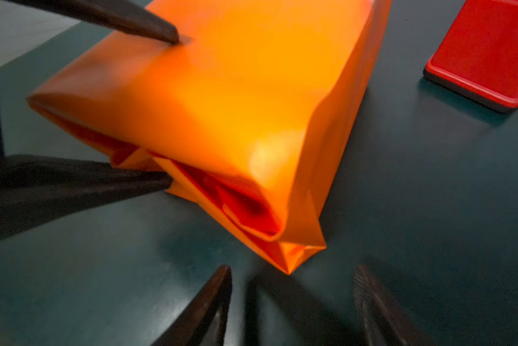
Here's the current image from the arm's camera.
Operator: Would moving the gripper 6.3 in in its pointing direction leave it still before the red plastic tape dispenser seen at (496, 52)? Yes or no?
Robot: no
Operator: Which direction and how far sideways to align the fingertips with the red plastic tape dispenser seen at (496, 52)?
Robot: 124 mm right to line up with the red plastic tape dispenser seen at (496, 52).
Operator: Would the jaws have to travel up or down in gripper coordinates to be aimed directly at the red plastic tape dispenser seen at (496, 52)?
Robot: For pointing at the red plastic tape dispenser seen at (496, 52), the required vertical shift in gripper coordinates is up.
